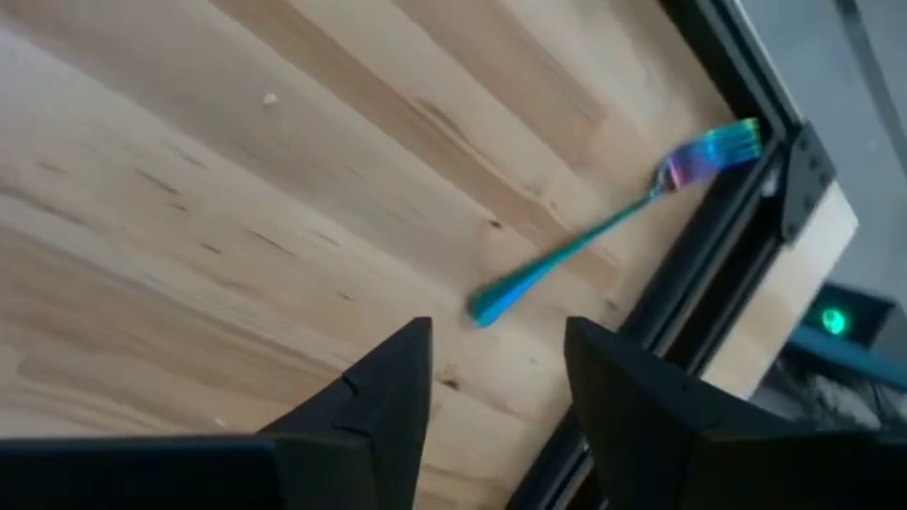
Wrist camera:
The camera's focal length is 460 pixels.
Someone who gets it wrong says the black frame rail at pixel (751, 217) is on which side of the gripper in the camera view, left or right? left
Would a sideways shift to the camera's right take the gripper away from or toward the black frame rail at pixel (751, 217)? toward
